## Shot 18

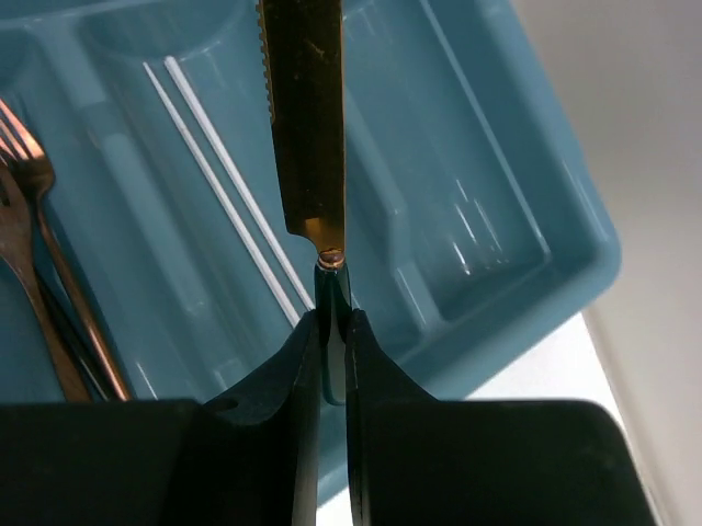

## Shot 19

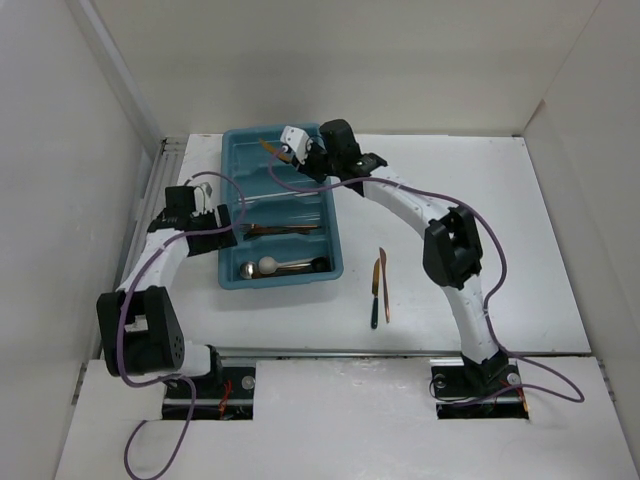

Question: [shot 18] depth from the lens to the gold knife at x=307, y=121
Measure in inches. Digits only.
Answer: 3.7

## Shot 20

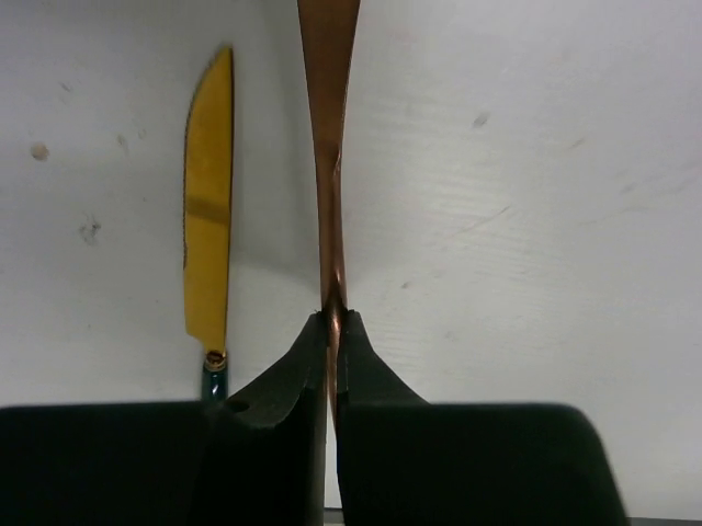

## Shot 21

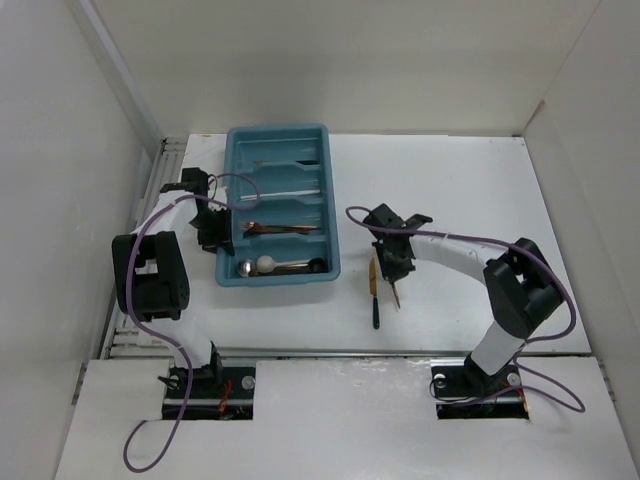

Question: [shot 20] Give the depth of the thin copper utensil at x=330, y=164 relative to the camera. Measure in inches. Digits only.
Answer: 5.1

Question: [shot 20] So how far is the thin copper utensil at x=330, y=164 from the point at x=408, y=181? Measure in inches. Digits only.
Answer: 1.0

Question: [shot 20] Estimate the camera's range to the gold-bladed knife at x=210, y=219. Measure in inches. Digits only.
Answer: 5.5

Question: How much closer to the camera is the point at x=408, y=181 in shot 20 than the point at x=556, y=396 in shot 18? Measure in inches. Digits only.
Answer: 9.1

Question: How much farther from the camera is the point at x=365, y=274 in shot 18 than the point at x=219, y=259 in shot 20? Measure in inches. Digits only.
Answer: 5.6

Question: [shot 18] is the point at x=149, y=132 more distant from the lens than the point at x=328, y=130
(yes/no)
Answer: Yes.

